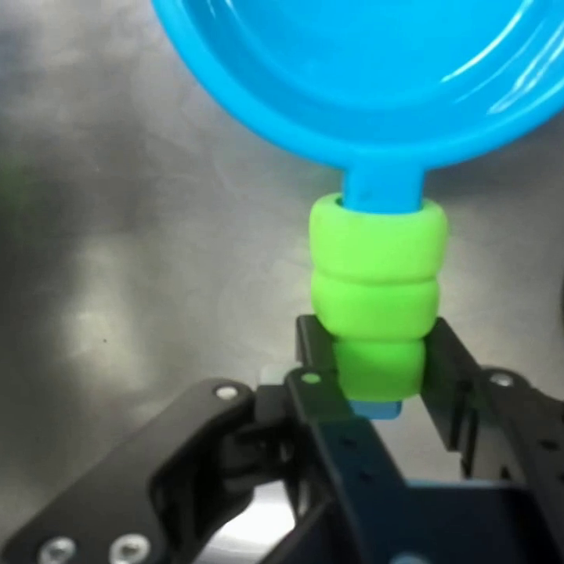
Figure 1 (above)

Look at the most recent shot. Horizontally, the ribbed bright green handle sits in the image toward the right.
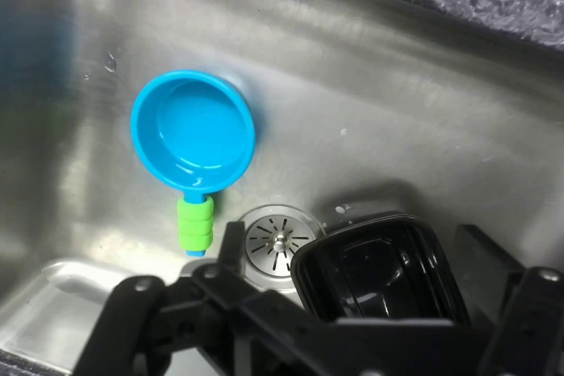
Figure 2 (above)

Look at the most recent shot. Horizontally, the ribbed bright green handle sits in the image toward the left.
